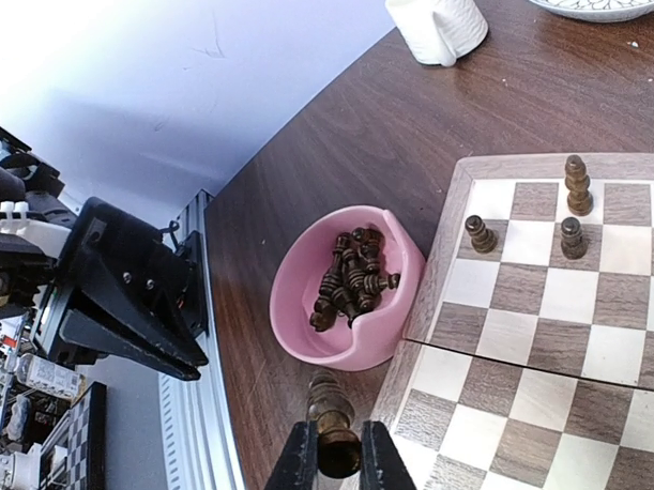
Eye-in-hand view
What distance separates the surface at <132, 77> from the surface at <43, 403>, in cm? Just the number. 323.4
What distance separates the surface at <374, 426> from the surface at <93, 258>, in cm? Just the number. 15.9
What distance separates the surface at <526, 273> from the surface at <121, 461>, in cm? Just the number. 55.1
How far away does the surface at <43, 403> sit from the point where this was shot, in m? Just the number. 2.268
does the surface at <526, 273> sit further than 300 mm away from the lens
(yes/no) No
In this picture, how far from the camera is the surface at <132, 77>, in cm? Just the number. 48.4
